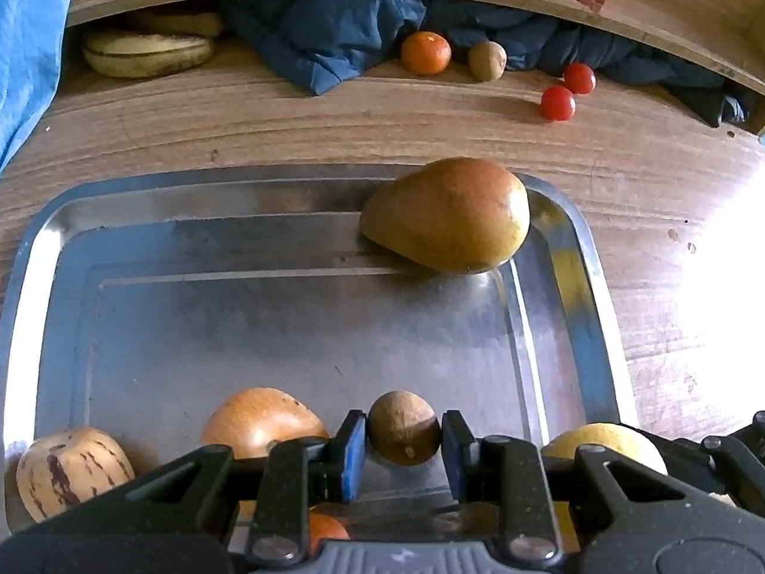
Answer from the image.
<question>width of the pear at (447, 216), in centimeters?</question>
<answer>~4.9 centimeters.</answer>
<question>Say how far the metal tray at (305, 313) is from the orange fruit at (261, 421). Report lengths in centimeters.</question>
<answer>~6.7 centimeters.</answer>
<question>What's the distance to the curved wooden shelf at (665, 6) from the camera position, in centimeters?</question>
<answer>~27.2 centimeters.</answer>
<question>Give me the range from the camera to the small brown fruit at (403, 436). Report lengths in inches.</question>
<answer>~5.6 inches.</answer>
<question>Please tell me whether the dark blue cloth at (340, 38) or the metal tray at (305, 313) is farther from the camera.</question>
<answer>The dark blue cloth.</answer>
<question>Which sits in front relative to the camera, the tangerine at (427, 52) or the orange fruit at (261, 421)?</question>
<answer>The orange fruit.</answer>
